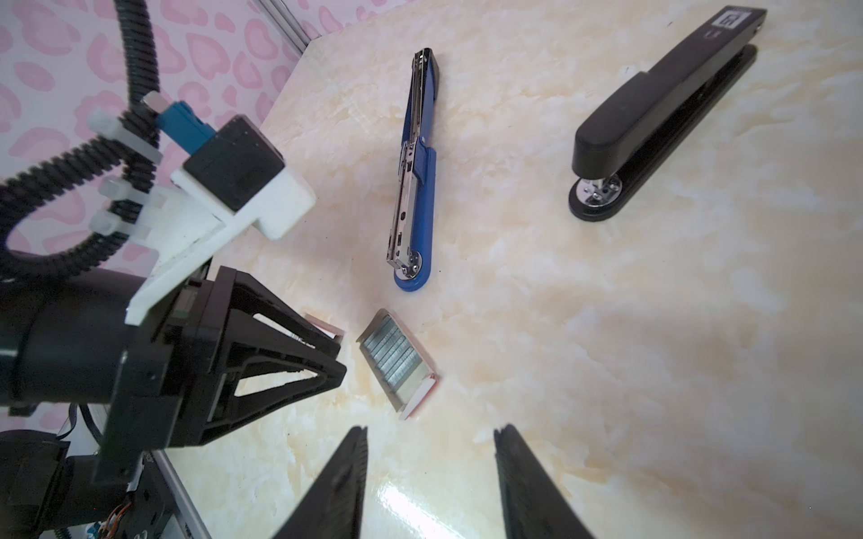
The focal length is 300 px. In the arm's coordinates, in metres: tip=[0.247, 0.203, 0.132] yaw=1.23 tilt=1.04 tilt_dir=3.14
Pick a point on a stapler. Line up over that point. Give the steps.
Stapler: pixel (636, 128)
Going straight down, the gripper lands at: (523, 439)
Gap right in the image ~ 0.100 m
Gap up in the image ~ 0.147 m
Image right, in the arm's axes = (cos(yaw), sin(yaw)) = (cos(1.23), sin(1.23)) = (0.334, 0.942)
Image up, in the arm's axes = (-sin(yaw), cos(yaw)) = (-0.942, 0.334)
Move = gap right * image right + gap up * image up = 0.100 * (0.334, 0.942) + 0.147 * (-0.942, 0.334) = (-0.105, 0.143) m
New position = tip + move = (0.247, 0.203) + (-0.105, 0.143) = (0.142, 0.346) m
Distance to move = sqrt((-0.105)**2 + 0.143**2) = 0.177 m
Lined up already (within 0.02 m)? 0.177 >= 0.02, so no
